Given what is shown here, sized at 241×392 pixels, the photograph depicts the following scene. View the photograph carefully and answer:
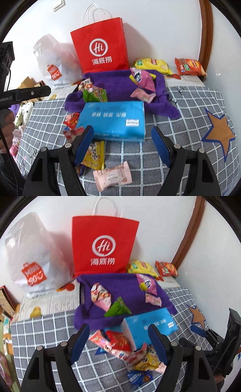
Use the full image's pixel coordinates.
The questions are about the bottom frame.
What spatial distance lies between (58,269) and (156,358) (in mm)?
407

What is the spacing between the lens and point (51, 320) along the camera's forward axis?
22.7 centimetres

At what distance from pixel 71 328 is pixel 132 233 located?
1.234 feet

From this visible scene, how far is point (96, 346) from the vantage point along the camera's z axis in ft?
0.730

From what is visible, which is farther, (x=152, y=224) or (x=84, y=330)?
(x=152, y=224)

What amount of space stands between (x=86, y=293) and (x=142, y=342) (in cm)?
24.7

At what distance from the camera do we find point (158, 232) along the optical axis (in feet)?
1.276

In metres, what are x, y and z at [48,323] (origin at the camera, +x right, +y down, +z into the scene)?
(-0.215, 0.071, 0.219)

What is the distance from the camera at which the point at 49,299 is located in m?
0.285

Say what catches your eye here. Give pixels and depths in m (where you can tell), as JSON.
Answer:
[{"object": "red packet", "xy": [119, 342], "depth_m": 0.201}, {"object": "purple cloth-lined tray", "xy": [120, 286], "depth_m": 0.385}, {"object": "blue tissue pack", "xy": [149, 324]}, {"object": "red paper bag", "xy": [103, 245], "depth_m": 0.286}, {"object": "white plastic bag", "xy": [30, 259]}]

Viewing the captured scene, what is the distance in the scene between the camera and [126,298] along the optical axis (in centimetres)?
34.8

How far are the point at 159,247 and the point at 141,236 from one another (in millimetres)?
163

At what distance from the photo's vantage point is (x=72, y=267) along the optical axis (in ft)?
1.153

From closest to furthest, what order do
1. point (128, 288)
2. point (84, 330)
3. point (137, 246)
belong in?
point (84, 330), point (128, 288), point (137, 246)

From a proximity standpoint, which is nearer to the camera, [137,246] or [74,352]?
[74,352]

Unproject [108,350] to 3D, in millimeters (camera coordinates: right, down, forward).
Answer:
(-28, 128, 211)

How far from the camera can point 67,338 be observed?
0.215m

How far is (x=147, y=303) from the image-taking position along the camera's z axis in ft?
1.135
